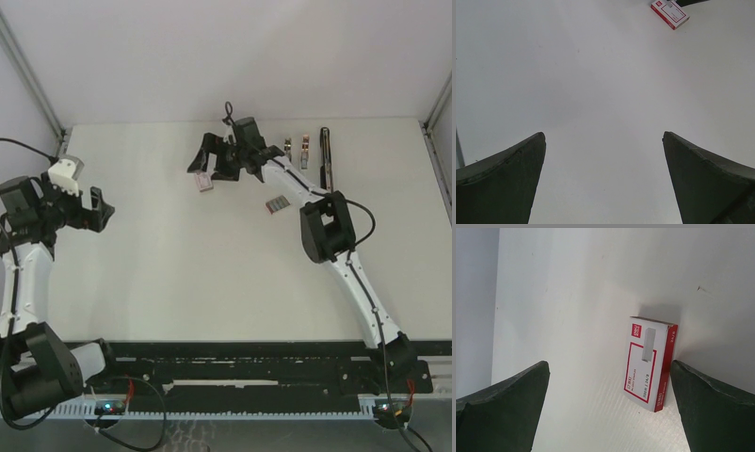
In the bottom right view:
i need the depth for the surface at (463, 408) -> 6.8 centimeters.
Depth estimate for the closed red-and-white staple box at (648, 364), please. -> 15.3 centimeters.
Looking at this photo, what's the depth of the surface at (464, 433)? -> 6.4 centimeters.
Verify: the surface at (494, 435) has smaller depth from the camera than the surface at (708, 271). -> Yep.
